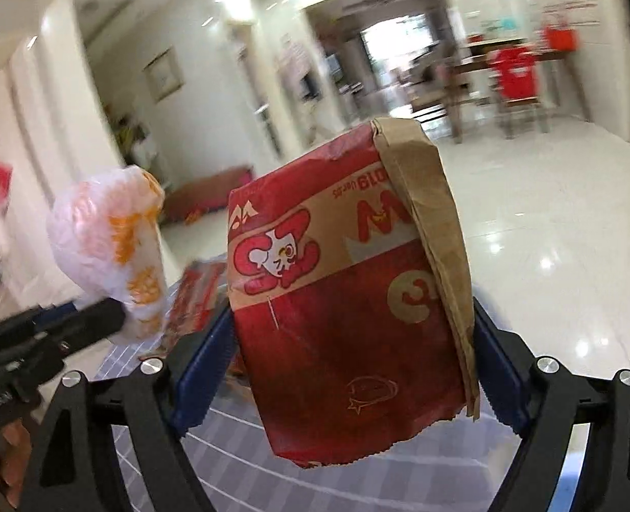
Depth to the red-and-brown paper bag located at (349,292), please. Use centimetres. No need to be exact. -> 10 centimetres
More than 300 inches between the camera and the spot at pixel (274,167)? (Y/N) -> N
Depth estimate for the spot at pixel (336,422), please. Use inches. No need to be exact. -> 4 inches
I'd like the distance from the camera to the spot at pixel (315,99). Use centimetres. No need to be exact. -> 398 centimetres
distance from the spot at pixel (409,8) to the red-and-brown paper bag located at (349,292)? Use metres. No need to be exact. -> 5.24 metres
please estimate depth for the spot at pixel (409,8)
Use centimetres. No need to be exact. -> 352 centimetres
